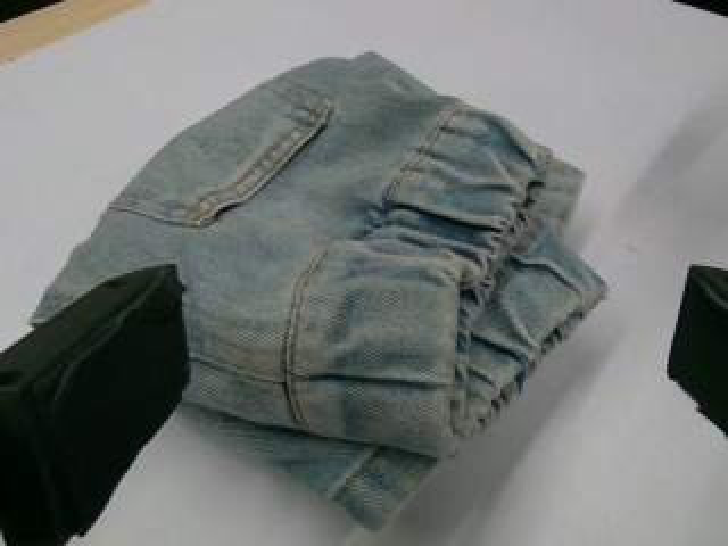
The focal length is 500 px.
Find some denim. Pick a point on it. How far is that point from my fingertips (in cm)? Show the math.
Where the fingertips would meet: pixel (433, 306), depth ~ 11.4 cm
Denim: pixel (353, 208), depth ~ 19.3 cm
Forward = object depth - fingertip depth = 19.3 - 11.4 = 7.9 cm
Right of the fingertips ~ -2.4 cm
Down from the fingertips ~ -3.3 cm
Total distance = sqrt(forward**2 + right**2 + down**2) = sqrt(7.9**2 + (-2.4)**2 + (-3.3)**2) = 8.9 cm
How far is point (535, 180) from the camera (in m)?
0.18
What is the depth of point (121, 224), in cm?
17.8
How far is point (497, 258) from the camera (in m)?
0.17
